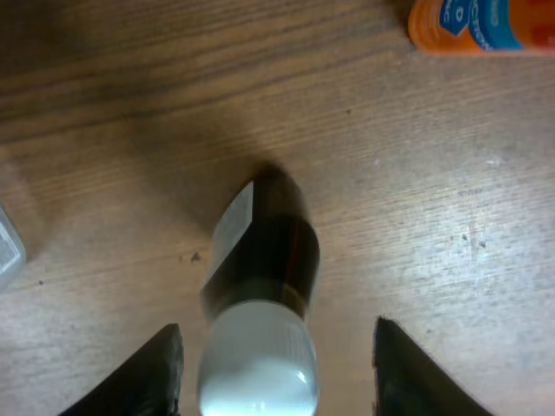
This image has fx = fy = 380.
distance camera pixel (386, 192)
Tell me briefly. The z-distance from the camera to pixel (386, 192) is 0.188m.
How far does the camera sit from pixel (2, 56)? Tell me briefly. From the viewpoint of this photo, pixel (2, 56) is 0.157m away.
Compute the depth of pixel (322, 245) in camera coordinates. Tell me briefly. The z-distance from the camera to pixel (322, 245) is 0.198m.
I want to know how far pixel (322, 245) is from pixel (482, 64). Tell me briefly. Measured in 3D, the distance from pixel (322, 245) to pixel (482, 64) is 0.111m.
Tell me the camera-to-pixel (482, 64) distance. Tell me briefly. Pixel (482, 64) lies at roughly 0.167m from the camera.
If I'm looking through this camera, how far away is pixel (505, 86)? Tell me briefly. Measured from the camera, pixel (505, 86) is 0.171m away.
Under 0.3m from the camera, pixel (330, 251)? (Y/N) Y.
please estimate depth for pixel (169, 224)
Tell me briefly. The camera sees pixel (169, 224) at a depth of 0.190m.
